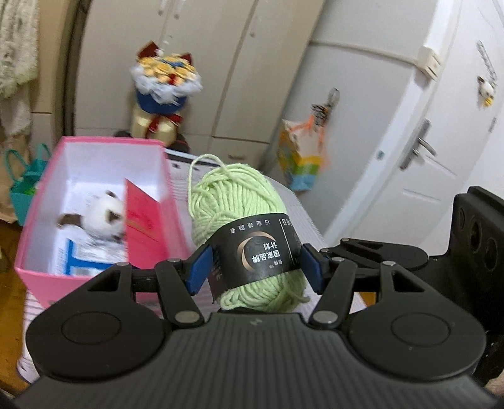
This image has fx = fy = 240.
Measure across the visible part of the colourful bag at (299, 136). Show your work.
Actual size ~ 20.4 cm
Opposite edges: (279, 133), (325, 142)
Size in pixels = sqrt((325 - 279)**2 + (142 - 133)**2) = 47 px
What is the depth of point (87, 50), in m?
0.633
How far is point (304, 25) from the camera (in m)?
0.934
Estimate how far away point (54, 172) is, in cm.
27.7
